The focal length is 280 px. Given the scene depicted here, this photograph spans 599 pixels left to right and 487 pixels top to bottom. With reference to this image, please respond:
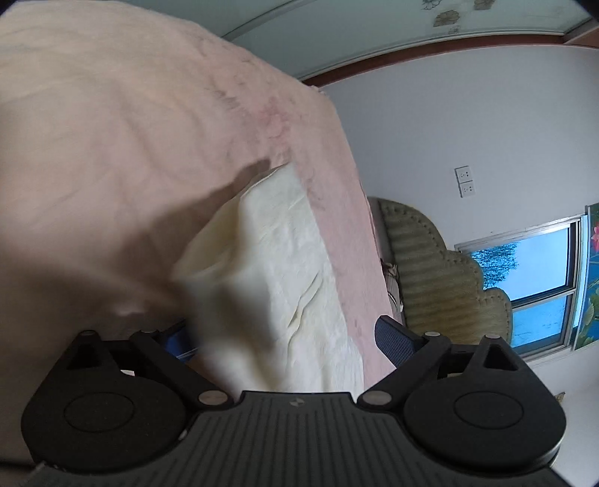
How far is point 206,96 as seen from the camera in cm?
18.3

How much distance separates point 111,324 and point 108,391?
0.064m

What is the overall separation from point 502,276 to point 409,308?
2.384 ft

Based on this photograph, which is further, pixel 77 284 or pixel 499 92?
pixel 499 92

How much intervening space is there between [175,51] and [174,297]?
0.174 meters

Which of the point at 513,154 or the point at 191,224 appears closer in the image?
the point at 191,224

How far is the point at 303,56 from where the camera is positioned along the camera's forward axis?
3.388 feet

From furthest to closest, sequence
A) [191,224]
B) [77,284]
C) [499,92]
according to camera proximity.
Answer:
1. [499,92]
2. [191,224]
3. [77,284]

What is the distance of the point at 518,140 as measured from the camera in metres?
1.174

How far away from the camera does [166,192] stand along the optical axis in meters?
0.146

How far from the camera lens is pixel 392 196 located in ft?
5.056

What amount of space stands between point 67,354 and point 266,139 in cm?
25.3

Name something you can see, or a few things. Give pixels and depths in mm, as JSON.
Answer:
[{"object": "pink bed cover", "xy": [112, 149], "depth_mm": 111}, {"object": "ribbed green armchair", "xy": [430, 270], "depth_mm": 1590}]

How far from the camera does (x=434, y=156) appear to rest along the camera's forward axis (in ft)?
4.566

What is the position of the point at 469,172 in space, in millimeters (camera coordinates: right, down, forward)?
(1010, -473, 1356)

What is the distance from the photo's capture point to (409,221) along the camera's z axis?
5.078 ft

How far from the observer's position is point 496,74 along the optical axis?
1.050 meters

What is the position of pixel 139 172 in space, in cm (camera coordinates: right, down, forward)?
(-8.5, -4.3, 12.8)
